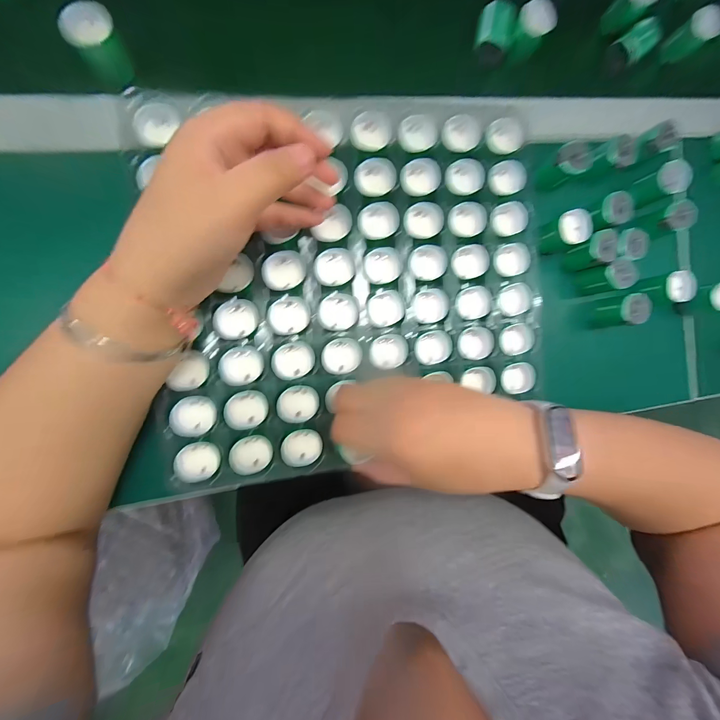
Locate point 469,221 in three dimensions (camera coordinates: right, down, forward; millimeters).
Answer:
(95, -120, 264)

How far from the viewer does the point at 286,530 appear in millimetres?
228

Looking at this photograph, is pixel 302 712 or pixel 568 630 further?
pixel 568 630

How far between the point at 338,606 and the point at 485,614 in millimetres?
82

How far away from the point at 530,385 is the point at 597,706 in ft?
0.663

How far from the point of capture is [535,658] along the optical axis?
0.498 feet

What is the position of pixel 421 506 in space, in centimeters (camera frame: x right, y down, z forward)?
(4.6, 10.9, 22.7)

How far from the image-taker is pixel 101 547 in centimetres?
57.1

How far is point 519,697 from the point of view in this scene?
141 millimetres

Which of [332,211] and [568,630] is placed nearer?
[568,630]

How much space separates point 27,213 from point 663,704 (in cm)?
88.2

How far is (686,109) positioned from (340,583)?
2.071 feet

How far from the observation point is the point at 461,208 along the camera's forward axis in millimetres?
262

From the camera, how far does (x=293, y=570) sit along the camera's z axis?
0.189 m

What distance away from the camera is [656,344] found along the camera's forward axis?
366 mm

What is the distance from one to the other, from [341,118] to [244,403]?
240 millimetres

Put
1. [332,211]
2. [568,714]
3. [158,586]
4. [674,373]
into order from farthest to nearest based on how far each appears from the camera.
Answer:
[158,586] > [674,373] > [332,211] > [568,714]

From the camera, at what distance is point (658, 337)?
0.365 metres

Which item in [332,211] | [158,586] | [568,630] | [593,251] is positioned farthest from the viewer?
[158,586]

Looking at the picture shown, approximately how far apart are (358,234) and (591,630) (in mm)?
289

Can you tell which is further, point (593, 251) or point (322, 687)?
point (593, 251)

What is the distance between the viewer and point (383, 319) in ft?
0.878

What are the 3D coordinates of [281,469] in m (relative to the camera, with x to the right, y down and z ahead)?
(-0.063, 0.089, 0.246)
